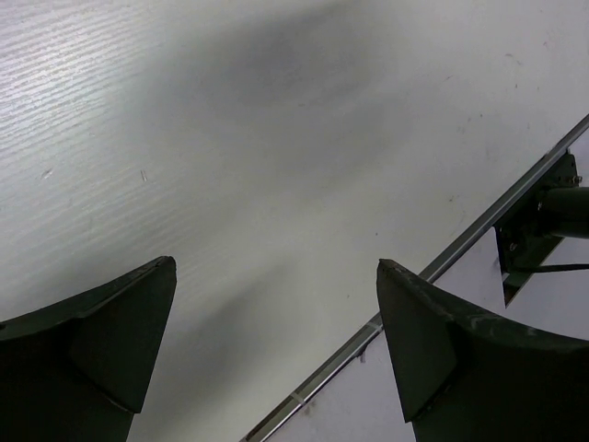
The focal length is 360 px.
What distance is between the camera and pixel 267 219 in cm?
26.3

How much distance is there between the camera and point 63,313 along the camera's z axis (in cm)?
8.7

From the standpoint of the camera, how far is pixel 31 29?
180 millimetres

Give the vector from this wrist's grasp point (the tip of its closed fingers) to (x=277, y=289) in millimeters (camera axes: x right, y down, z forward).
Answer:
(-2, 32, 124)

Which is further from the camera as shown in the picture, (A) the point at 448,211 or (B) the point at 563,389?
(A) the point at 448,211

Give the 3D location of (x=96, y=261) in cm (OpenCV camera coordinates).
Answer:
(-11.0, 2.1, 20.6)

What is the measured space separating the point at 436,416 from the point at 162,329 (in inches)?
3.83

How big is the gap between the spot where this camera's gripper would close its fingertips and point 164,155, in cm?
11.6

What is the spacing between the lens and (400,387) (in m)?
0.12

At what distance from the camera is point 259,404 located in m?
0.28

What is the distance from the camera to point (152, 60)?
211 mm

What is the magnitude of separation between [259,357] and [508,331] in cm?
22.3

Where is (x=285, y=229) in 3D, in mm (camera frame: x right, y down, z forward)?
(-1, 4, 272)

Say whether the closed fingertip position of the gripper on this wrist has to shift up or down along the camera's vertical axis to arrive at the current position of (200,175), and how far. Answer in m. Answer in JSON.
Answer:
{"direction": "up", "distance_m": 0.048}

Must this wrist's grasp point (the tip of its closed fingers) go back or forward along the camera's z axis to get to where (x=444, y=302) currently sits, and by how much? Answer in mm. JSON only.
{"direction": "back", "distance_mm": 56}

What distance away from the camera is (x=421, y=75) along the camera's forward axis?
333mm

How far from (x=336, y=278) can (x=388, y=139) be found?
131 millimetres

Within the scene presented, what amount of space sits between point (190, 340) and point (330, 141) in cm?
18.0

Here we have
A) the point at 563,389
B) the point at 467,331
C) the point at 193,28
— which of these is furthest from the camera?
the point at 193,28

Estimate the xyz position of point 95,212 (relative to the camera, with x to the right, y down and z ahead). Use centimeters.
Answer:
(-10.9, -0.7, 20.4)

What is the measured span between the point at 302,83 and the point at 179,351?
20.7 cm

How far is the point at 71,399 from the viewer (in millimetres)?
81

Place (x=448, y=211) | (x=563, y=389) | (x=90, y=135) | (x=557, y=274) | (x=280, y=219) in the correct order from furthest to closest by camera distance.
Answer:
(x=557, y=274), (x=448, y=211), (x=280, y=219), (x=90, y=135), (x=563, y=389)

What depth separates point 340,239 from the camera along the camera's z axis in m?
0.30

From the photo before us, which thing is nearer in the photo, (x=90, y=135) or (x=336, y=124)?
(x=90, y=135)

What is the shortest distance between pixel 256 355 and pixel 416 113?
255 millimetres

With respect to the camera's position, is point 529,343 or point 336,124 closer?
point 529,343
